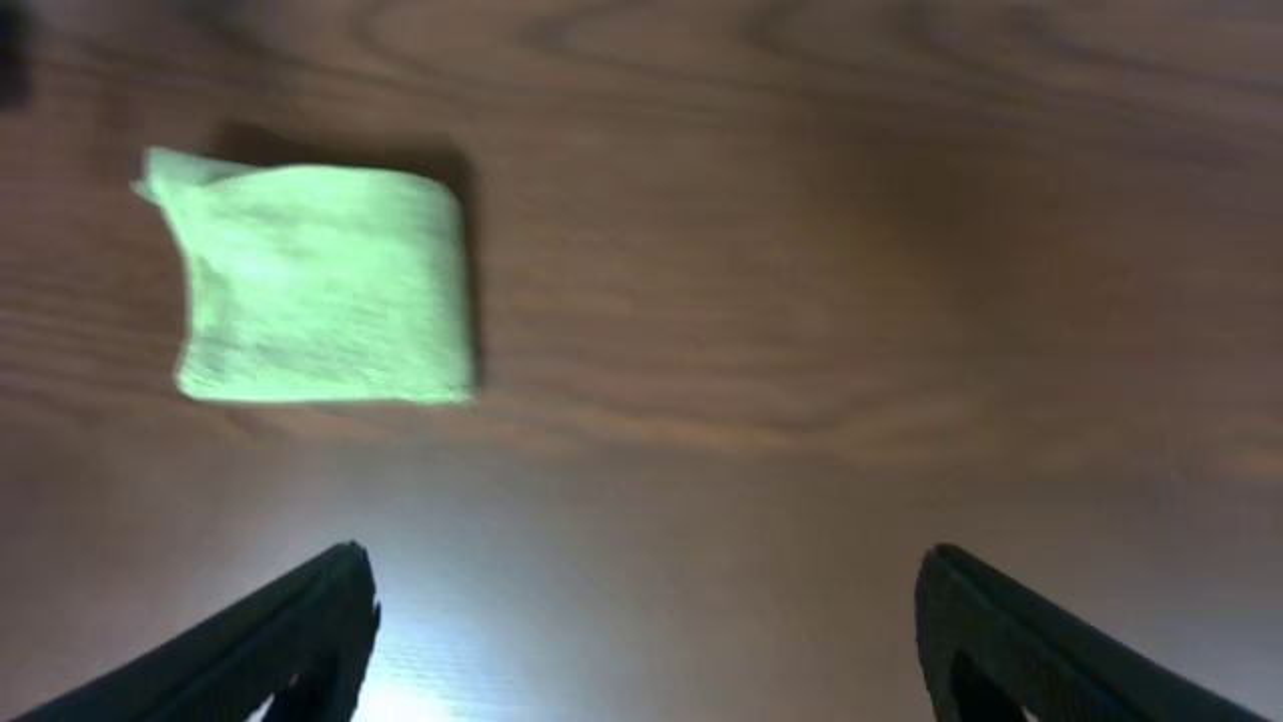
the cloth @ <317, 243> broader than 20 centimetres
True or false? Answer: False
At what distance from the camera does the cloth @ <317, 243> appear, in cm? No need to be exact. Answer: Approx. 33 centimetres
